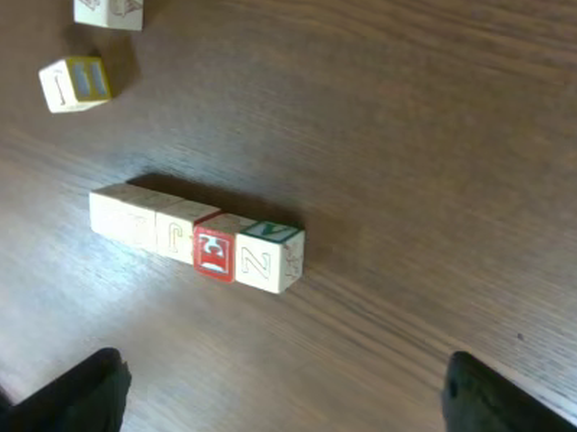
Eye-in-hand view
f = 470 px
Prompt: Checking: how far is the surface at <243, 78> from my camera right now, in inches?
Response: 10.7 inches

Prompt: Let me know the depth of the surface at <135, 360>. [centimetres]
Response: 39.4 centimetres

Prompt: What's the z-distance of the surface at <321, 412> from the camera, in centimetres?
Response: 31.0 centimetres

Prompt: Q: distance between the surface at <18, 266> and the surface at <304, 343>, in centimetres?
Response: 30.9 centimetres

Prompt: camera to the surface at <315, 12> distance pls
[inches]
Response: 9.4 inches

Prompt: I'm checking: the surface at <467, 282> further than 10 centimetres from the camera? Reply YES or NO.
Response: YES

